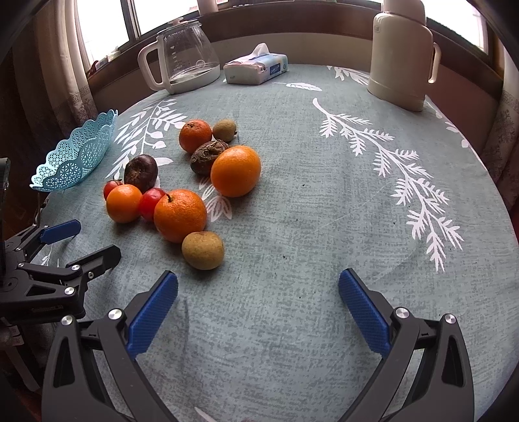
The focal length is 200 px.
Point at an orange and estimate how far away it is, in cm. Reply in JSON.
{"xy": [236, 169], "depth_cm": 14.3}
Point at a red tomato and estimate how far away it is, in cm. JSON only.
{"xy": [152, 197], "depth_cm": 14.9}
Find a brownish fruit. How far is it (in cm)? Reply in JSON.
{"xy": [202, 158], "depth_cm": 17.4}
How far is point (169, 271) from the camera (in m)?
0.106
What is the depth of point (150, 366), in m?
0.083
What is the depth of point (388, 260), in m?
0.112
